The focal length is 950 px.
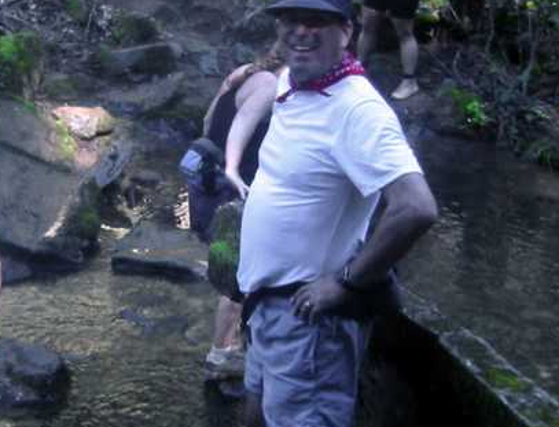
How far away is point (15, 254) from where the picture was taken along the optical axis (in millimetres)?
6947

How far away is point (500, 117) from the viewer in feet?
33.8

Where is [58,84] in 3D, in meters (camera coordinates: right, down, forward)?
(-2.31, -1.36, 9.84)

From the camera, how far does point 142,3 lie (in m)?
11.9

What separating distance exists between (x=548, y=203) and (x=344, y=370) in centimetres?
612

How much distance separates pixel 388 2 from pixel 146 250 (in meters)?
4.34

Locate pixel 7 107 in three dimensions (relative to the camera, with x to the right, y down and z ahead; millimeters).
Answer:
(-2355, -921, 8097)

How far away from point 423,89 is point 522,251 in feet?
11.2

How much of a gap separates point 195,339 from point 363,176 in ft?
10.5

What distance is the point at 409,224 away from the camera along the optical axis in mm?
2933

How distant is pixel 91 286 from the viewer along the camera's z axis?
6.81 m

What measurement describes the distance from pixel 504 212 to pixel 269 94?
451 centimetres

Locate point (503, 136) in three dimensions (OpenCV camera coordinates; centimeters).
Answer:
(231, -79, 1022)

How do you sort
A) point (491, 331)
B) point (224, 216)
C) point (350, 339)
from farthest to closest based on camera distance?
point (491, 331), point (224, 216), point (350, 339)

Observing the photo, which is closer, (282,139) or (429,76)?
(282,139)

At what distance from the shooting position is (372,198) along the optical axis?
3285 mm

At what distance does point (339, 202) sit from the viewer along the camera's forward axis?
3196 millimetres

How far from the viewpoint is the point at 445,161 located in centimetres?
961

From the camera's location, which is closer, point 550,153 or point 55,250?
point 55,250

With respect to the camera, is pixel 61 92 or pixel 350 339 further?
pixel 61 92

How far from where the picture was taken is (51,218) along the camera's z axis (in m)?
7.21

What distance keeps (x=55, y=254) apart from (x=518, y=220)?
4007 millimetres

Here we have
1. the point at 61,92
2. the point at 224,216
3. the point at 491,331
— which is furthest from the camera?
the point at 61,92
